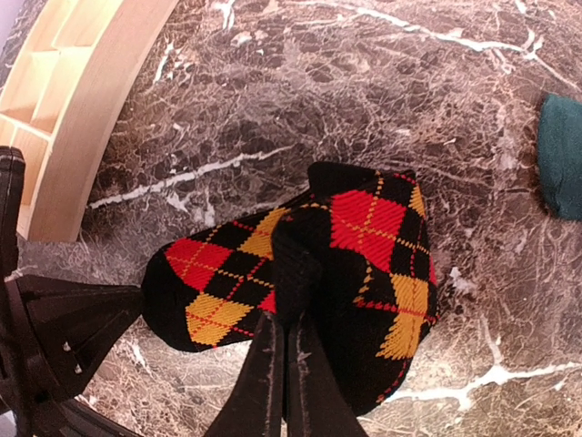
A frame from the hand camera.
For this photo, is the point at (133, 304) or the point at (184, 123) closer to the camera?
the point at (133, 304)
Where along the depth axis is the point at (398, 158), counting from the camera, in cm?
17.3 cm
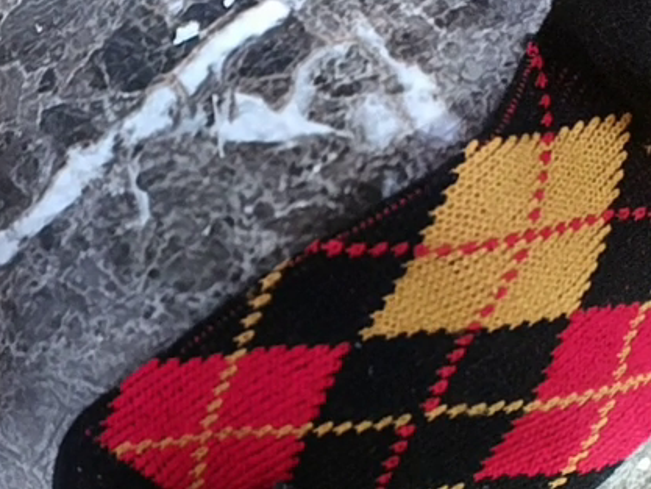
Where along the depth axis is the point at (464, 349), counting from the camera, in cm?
9.1 cm
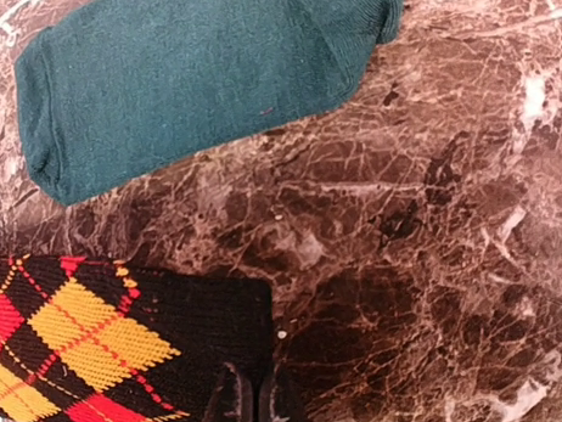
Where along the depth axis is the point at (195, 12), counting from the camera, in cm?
13.2 cm
